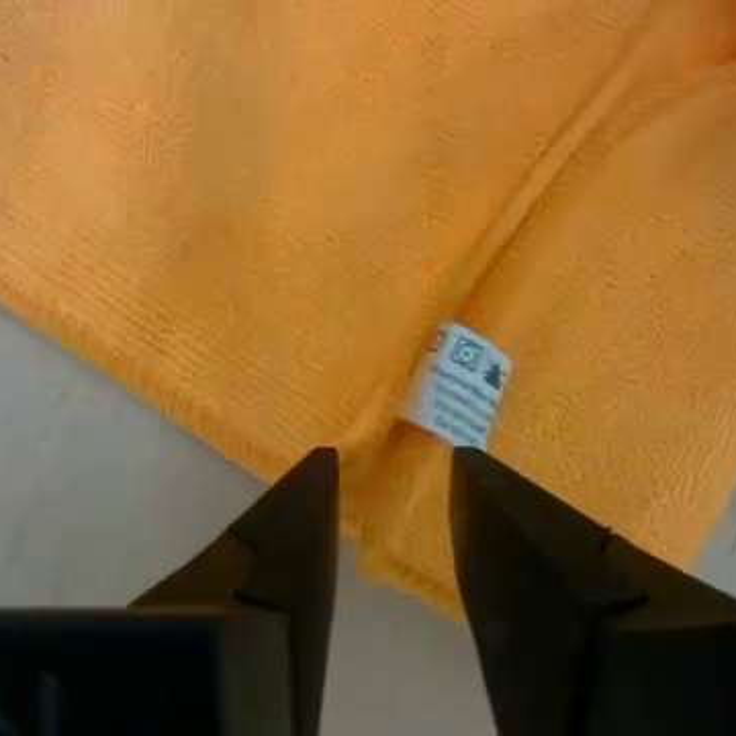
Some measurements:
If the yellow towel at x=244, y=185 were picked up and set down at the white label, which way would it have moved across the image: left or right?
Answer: right
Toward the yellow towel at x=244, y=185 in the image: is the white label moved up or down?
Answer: up
